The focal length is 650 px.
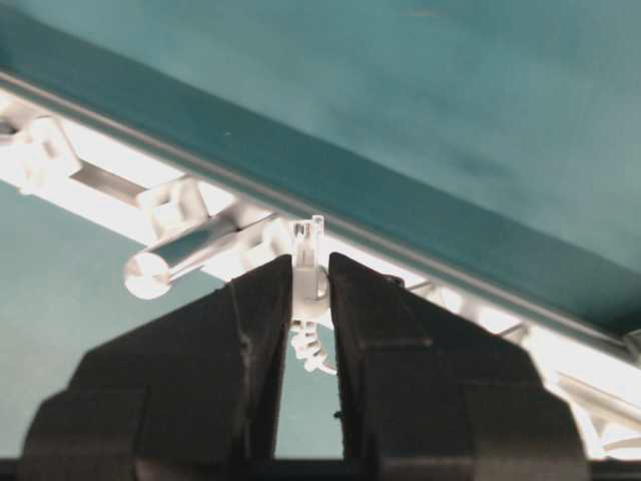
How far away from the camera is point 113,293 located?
0.257m

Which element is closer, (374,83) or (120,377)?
(120,377)

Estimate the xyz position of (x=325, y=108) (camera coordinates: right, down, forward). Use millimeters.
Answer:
(3, -48, 222)

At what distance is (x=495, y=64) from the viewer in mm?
207

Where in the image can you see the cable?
(308, 272)

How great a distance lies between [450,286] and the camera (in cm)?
19.4

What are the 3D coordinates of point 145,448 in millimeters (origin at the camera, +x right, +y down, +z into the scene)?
(-18, 21, 68)

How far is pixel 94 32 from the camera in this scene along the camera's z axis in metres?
0.235

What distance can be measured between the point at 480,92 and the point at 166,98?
10.9cm

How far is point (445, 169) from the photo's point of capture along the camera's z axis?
0.714 feet

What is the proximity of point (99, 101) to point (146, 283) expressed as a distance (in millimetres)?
109

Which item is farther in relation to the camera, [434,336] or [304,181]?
[304,181]

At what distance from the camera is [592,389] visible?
0.196 metres

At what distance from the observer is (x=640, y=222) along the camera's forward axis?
207 mm

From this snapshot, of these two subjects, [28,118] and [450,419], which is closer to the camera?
[450,419]

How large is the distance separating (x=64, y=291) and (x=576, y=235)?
0.636 ft

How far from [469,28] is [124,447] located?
179mm

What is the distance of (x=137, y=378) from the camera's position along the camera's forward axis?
0.079 m
